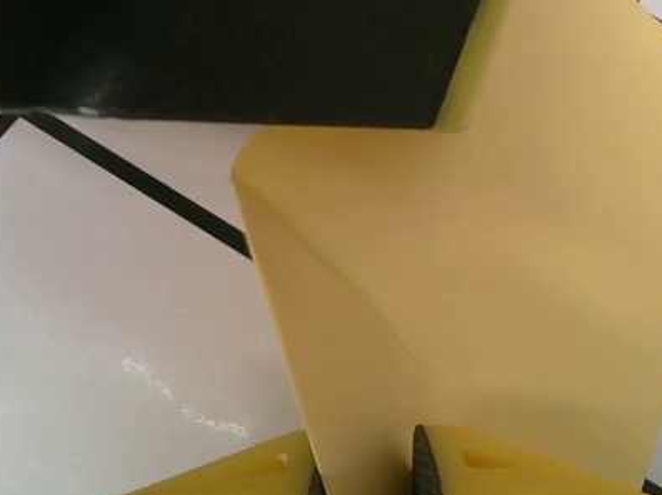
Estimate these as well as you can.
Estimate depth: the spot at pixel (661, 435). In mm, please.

I'd say 126 mm.

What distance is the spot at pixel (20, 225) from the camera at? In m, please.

It's roughly 0.131 m from the lens.

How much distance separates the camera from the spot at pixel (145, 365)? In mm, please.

It's 125 mm away.

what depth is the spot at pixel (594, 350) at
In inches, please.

It's about 4.7 in away.

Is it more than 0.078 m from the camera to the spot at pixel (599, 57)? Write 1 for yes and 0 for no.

1

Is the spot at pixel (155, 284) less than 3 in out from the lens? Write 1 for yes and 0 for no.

0

